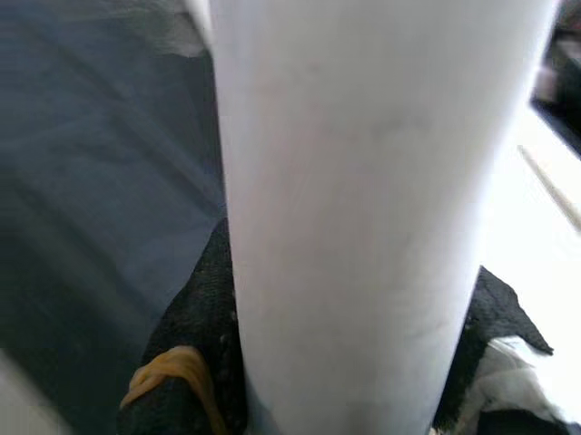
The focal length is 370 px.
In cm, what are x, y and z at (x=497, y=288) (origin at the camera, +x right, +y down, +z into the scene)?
(3.6, 1.4, 6.4)

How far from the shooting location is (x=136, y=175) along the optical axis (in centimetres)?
22.4

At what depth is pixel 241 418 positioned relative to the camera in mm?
62

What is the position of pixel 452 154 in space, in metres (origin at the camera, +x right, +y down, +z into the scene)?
(0.022, -0.008, 0.051)

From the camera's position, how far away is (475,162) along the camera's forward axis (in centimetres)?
5.3

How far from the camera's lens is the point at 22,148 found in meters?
0.203

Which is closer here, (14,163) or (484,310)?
(484,310)

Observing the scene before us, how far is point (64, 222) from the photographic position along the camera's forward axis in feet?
0.615

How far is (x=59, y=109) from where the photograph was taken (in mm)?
229

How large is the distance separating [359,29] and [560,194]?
1.480ft

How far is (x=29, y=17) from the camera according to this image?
10.36 inches

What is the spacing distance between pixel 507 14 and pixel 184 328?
0.062 m

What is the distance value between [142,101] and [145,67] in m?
0.041

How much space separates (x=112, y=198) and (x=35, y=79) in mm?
102

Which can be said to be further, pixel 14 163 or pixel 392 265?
pixel 14 163

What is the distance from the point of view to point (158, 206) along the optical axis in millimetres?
217

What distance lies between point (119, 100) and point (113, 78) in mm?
22

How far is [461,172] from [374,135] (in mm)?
14

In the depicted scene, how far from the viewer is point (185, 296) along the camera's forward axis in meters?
0.062

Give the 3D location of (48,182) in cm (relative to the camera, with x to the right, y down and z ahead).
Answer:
(-13.1, -1.5, 19.7)

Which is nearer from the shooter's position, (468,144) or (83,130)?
(468,144)
